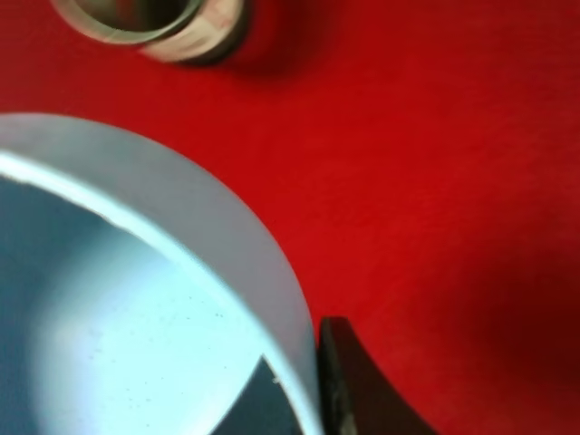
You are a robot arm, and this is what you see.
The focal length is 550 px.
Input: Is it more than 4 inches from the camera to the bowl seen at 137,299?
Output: yes
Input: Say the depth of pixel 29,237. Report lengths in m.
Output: Roughly 0.134 meters.
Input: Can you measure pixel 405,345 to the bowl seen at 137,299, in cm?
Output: Around 27.2 centimeters.
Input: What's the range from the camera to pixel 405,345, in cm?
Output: Pixel 405,345 sits about 37.6 centimeters away.
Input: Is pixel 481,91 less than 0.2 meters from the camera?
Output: no
